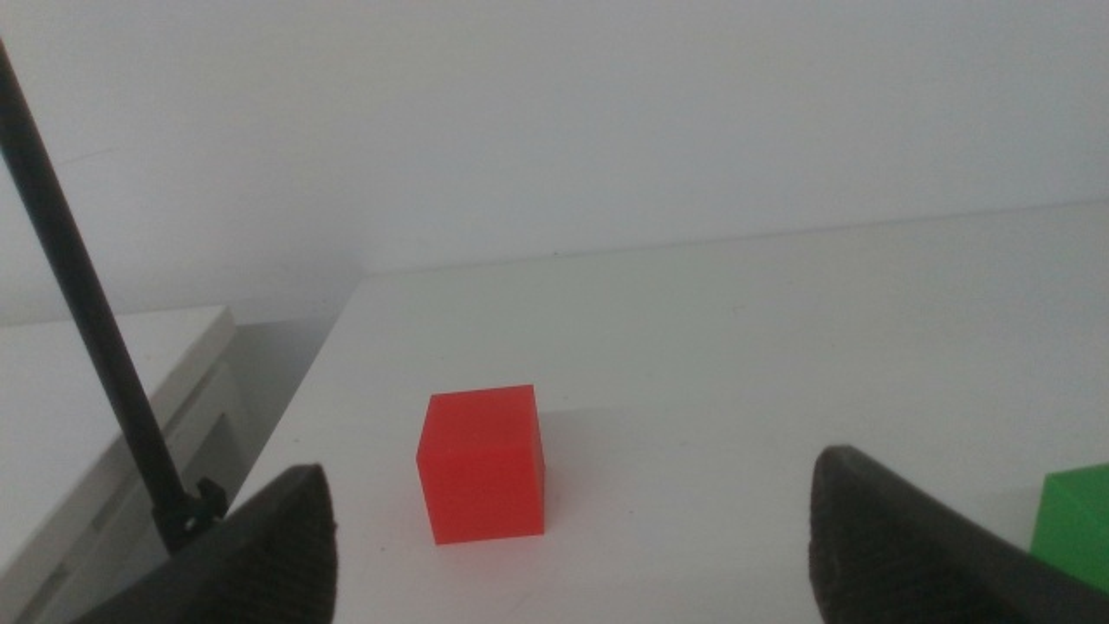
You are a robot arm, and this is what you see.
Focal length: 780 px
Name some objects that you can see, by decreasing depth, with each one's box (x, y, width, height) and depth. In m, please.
1. black pole: [0, 42, 211, 509]; 0.468 m
2. red cube: [418, 385, 126, 159]; 0.337 m
3. green cube: [1031, 465, 78, 128]; 0.281 m

